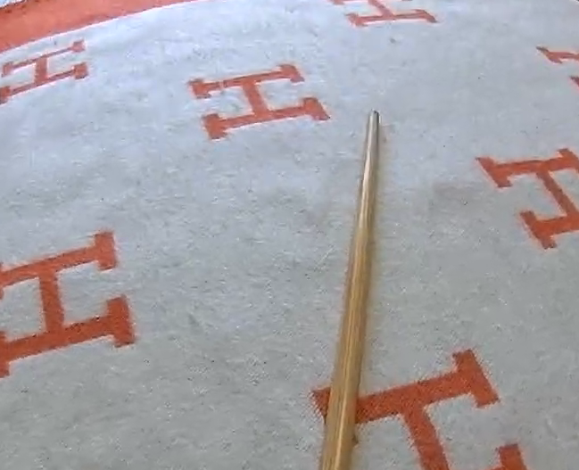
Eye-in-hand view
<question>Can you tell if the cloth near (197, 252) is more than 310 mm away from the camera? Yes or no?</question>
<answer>no</answer>
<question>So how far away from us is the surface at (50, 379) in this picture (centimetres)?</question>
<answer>13.9 cm</answer>
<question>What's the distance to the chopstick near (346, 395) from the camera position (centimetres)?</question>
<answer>13.3 cm</answer>
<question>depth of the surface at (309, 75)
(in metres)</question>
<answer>0.230 m</answer>
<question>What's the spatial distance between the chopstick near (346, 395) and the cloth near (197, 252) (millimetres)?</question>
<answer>64 mm</answer>
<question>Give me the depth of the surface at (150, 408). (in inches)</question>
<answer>5.2 in</answer>
